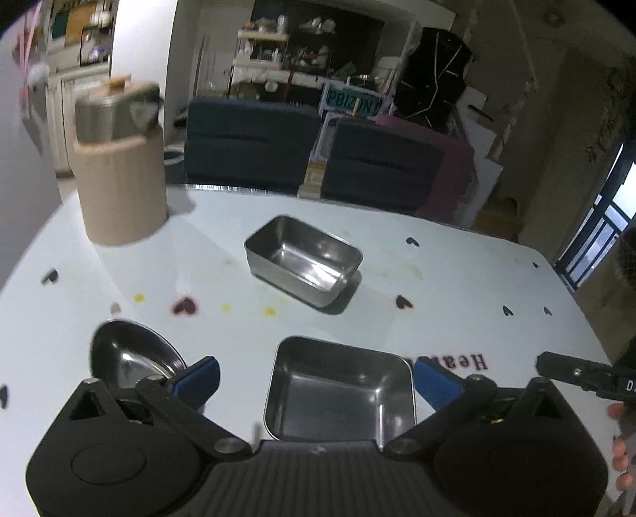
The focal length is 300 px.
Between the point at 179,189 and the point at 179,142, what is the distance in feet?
5.588

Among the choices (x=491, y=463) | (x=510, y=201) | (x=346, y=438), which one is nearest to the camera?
(x=491, y=463)

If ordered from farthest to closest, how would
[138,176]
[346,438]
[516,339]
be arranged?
1. [516,339]
2. [138,176]
3. [346,438]

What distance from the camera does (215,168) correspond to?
2.561 ft

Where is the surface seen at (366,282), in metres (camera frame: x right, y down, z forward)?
(0.071, -0.011, 0.409)

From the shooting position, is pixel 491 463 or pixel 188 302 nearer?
pixel 491 463

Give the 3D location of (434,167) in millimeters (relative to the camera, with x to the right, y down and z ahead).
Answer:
(388, -405, 856)

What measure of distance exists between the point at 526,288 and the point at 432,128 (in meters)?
1.564

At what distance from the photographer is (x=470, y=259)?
0.533 m

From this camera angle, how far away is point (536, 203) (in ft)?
7.180

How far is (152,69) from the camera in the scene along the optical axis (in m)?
1.166

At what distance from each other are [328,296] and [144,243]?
263 millimetres

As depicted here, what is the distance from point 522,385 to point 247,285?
40.8 centimetres

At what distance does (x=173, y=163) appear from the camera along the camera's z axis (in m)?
1.495

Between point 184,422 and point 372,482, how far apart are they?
4.9 cm

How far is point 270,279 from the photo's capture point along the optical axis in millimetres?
354

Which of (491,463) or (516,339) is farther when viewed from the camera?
(516,339)

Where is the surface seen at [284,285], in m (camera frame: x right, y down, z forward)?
(-0.037, -0.006, 0.349)

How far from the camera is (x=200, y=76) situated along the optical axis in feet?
5.186

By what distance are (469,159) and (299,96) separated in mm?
1193

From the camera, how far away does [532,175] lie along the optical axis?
2.177 m

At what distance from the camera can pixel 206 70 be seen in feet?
5.122

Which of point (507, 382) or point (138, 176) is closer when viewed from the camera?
point (138, 176)
